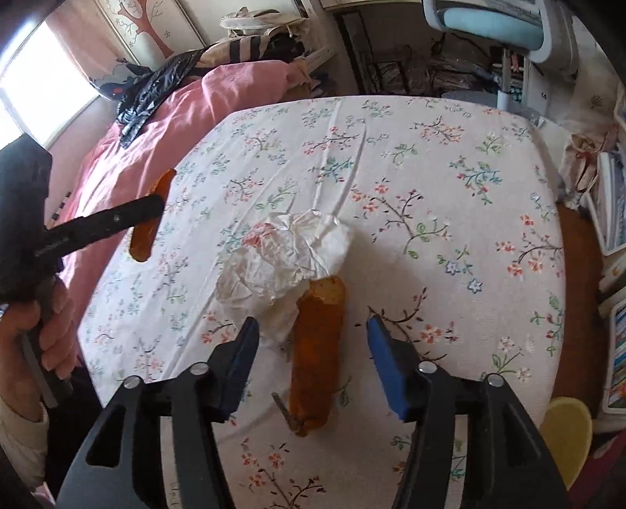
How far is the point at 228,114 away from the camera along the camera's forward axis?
41.0 cm

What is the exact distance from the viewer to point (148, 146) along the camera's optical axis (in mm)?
367

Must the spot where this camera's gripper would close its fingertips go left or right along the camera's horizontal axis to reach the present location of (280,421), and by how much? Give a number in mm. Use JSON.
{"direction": "left", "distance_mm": 20}

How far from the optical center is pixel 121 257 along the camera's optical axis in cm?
27.1

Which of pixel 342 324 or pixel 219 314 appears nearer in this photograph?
pixel 342 324

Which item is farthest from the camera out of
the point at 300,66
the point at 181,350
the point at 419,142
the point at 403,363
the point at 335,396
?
the point at 300,66

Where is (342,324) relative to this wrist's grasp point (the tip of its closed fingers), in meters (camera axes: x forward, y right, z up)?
(0.002, 0.015, 0.002)

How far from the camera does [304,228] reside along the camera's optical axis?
0.145m

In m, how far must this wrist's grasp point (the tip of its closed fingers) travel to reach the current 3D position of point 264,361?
0.041

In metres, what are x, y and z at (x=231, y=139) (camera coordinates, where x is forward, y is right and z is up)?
(0.318, -0.124, 0.189)

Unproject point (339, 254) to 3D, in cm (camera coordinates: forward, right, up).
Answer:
(13.6, 1.5, 0.5)

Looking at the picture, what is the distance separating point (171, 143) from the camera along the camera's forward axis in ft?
1.183

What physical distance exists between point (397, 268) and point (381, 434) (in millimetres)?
96

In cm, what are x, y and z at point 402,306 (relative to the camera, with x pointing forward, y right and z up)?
(12.8, 5.1, -2.5)

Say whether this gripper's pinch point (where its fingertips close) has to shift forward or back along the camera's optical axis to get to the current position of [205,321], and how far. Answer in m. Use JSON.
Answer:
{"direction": "forward", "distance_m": 0.040}

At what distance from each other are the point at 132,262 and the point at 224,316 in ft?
0.650

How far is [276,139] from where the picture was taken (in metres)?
0.269

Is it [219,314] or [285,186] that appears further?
[285,186]

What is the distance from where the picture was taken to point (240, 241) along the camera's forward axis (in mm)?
199

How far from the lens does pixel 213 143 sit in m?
0.334

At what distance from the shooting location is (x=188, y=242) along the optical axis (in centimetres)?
22.6

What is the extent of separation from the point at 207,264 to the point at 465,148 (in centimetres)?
25.5

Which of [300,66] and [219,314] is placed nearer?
[219,314]

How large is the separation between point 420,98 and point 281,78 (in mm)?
417

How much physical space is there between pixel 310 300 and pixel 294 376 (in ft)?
0.136

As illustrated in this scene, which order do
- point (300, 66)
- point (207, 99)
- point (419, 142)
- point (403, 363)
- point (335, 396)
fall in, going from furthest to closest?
point (300, 66) > point (207, 99) > point (419, 142) > point (335, 396) > point (403, 363)

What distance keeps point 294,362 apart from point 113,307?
0.264 m
